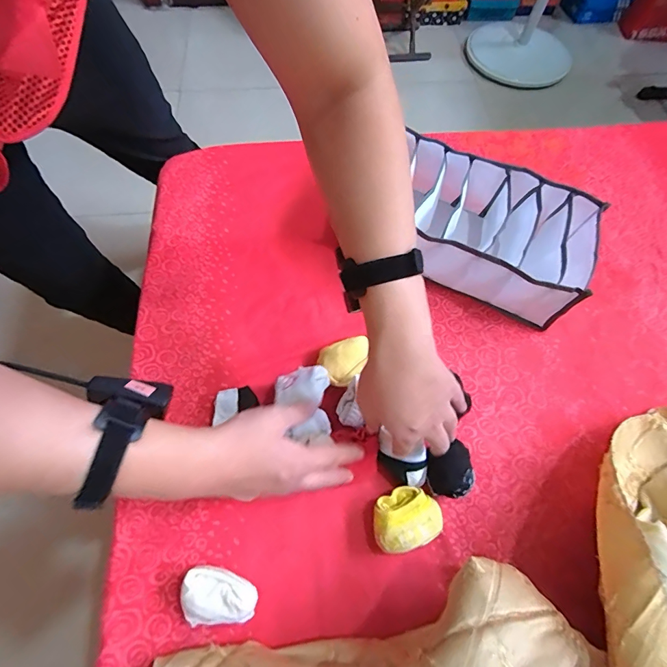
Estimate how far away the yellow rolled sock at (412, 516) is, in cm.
46.6
